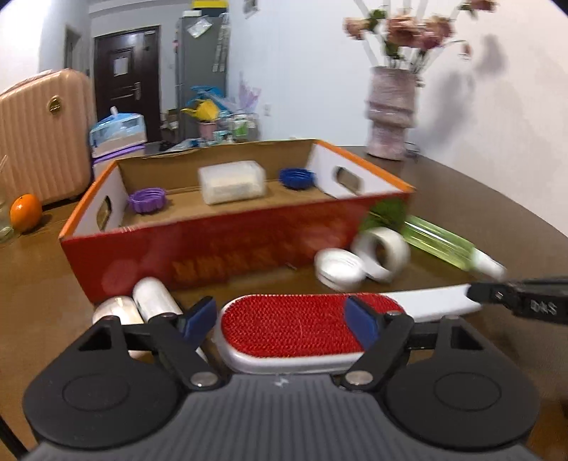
range to the red cardboard box at pixel (213, 248) ... 20.1 cm
distance from the red cardboard box at pixel (213, 248) to the purple cap at pixel (147, 200) ... 17.6 cm
sensor-to-red-faced lint brush at pixel (294, 326) distance ... 12.7 cm
the blue cap at pixel (296, 177) camera distance ... 40.9 cm
point (123, 55) range from camera ... 298.5 cm
camera-to-purple cap at pixel (147, 200) distance ... 31.3 cm
